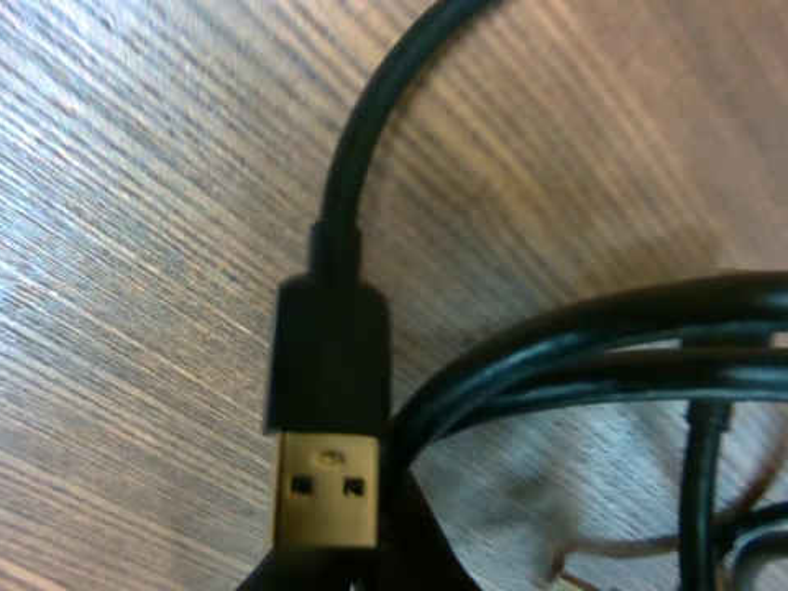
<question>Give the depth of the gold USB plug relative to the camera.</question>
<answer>approx. 69 millimetres</answer>
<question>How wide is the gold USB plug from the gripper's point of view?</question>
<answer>approx. 14 millimetres</answer>
